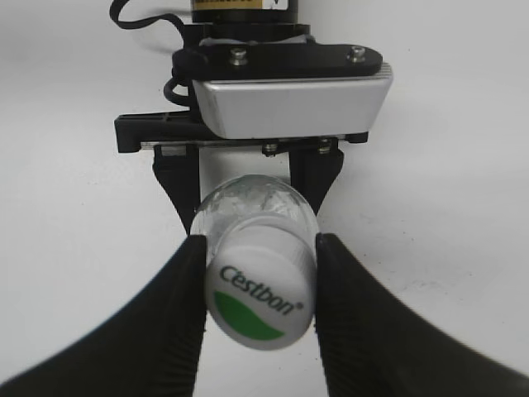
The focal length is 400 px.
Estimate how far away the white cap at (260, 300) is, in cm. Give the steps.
Real size ≈ 3.4 cm
Endpoints: (260, 219), (260, 349)
Apparent size = 349 - 219 = 130 px
Depth = focal length * real size / apparent size = 400 * 3.4 / 130 = 10.5 cm
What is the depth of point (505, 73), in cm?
29.3
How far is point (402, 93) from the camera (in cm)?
29.1
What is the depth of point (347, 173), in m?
0.29
